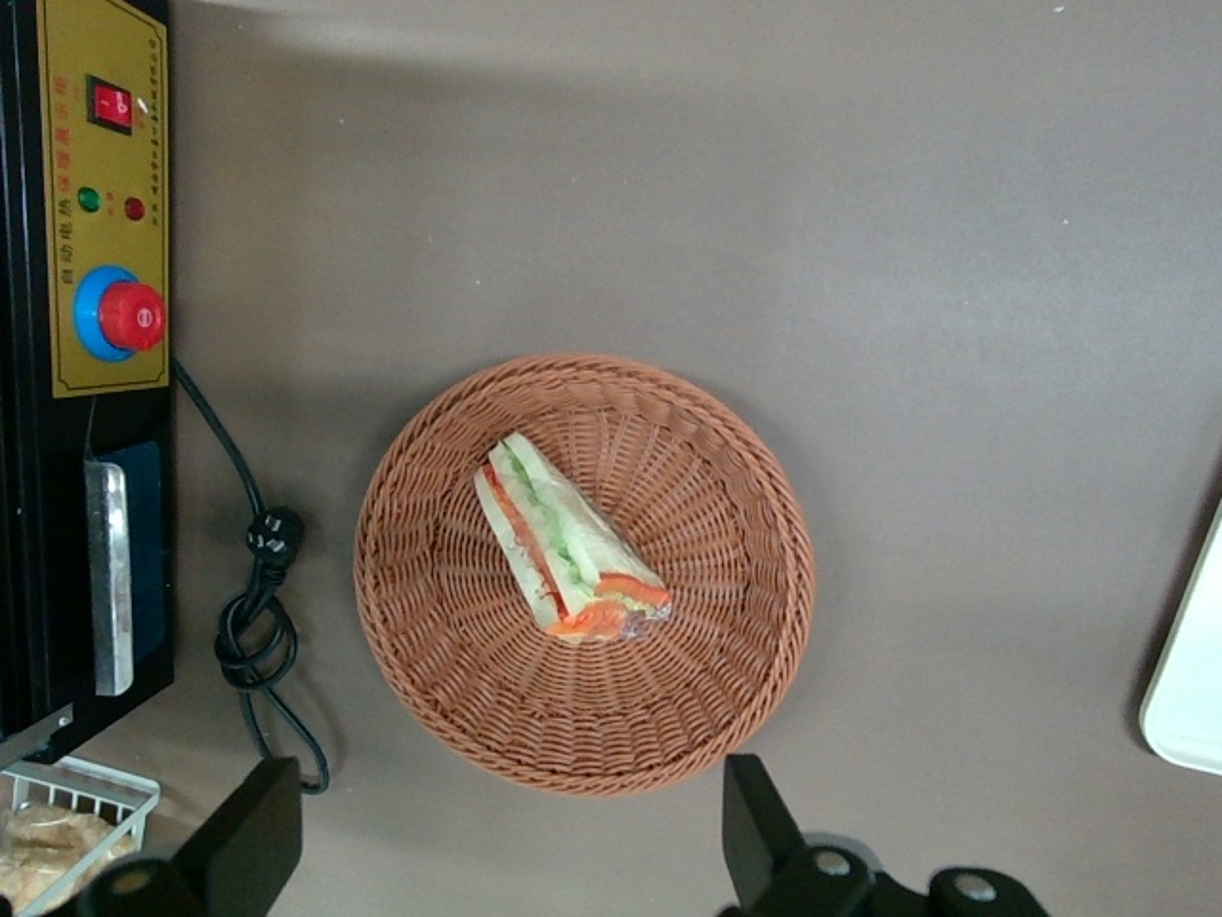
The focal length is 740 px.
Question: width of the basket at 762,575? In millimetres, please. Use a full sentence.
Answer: The basket at 762,575 has a width of 294 mm.

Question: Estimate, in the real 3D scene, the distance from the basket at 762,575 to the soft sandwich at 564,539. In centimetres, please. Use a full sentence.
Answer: A straight line from the basket at 762,575 to the soft sandwich at 564,539 would be 13.6 cm long.

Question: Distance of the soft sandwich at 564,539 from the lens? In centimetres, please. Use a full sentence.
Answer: From where the picture was taken, the soft sandwich at 564,539 is about 43.5 cm away.

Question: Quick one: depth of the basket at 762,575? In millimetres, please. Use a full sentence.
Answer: Along the camera's viewing axis, the basket at 762,575 is 480 mm out.

